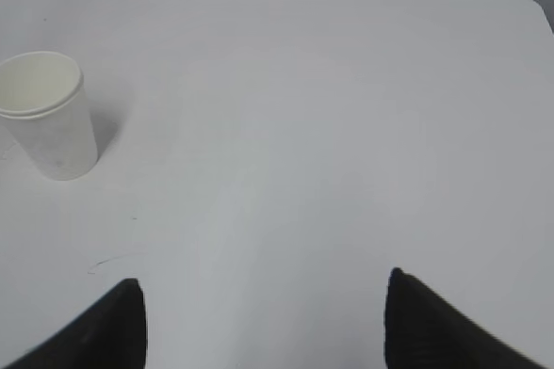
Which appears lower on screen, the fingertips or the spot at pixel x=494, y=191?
the fingertips
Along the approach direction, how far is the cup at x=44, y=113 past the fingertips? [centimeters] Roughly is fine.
25
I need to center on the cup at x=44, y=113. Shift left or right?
left
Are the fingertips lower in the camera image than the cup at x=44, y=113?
yes
